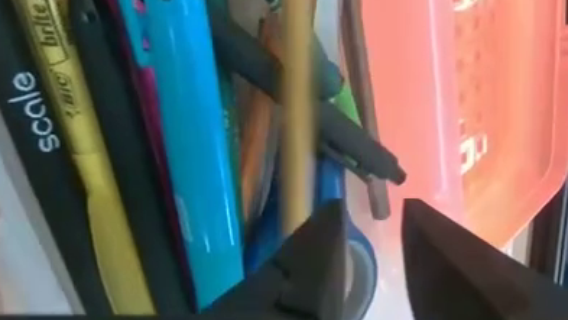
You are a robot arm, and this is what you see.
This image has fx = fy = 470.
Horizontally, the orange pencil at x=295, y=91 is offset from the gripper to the left.
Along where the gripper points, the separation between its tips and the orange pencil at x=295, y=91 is 31 mm.
